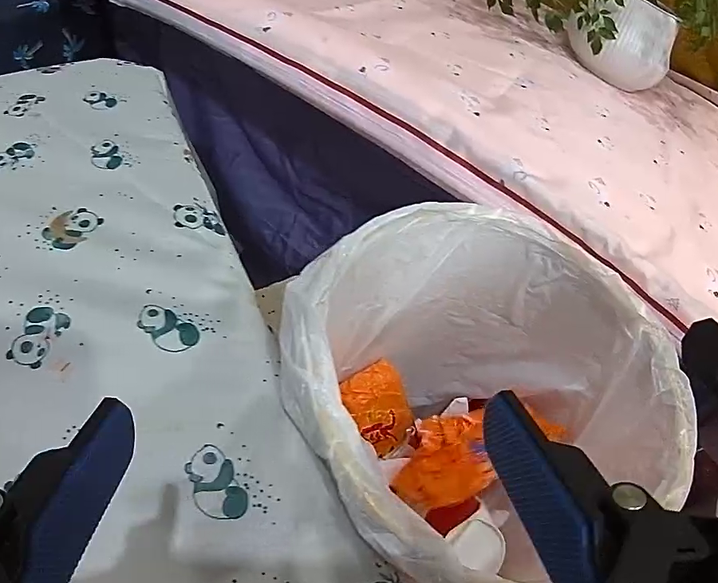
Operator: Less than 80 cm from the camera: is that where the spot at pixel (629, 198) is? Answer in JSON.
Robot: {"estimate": true}
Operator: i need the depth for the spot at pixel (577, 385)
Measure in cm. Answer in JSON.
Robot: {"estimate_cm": 35}
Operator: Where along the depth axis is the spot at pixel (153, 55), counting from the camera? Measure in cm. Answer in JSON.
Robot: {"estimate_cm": 65}
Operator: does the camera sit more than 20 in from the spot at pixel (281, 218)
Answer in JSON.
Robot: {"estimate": true}
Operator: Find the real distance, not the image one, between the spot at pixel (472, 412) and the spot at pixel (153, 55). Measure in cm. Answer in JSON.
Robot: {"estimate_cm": 67}
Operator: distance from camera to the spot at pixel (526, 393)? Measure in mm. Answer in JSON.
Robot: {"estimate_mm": 388}
